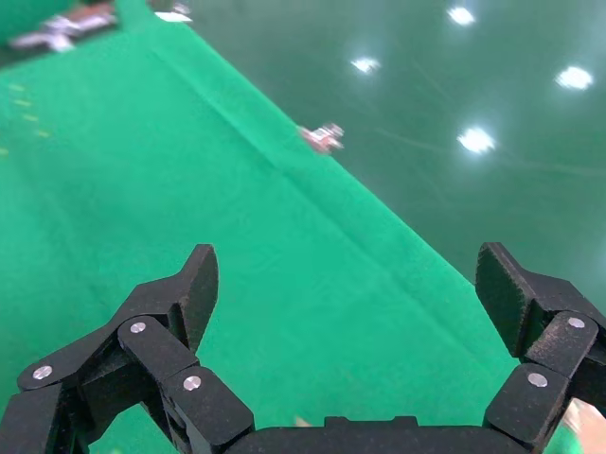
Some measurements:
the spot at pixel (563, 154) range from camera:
59 cm
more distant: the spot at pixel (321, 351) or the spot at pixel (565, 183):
the spot at pixel (565, 183)
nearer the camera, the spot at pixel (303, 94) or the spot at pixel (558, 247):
the spot at pixel (558, 247)
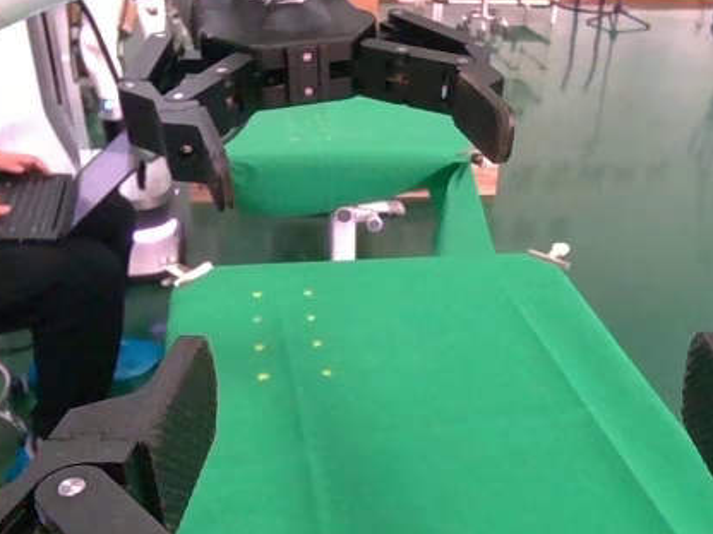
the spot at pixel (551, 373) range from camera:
83 cm
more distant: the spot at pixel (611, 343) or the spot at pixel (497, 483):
the spot at pixel (611, 343)
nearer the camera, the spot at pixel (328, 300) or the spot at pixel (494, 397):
the spot at pixel (494, 397)
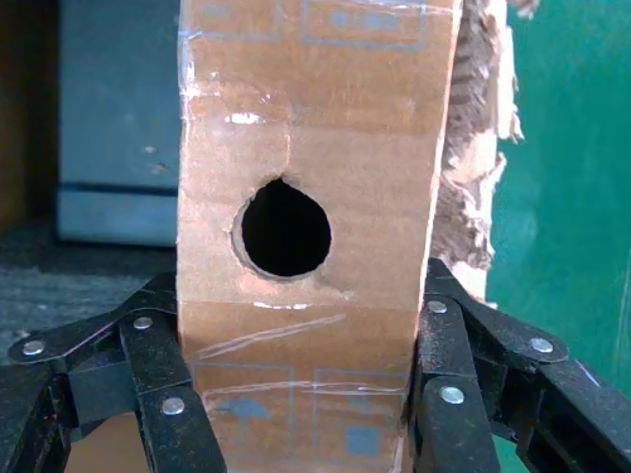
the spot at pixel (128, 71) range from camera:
39 cm
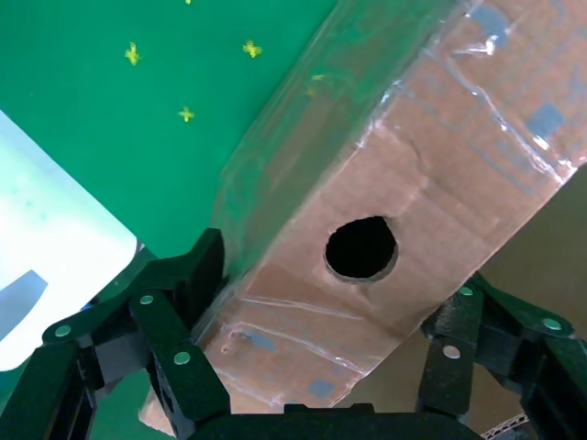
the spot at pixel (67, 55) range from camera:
31 cm
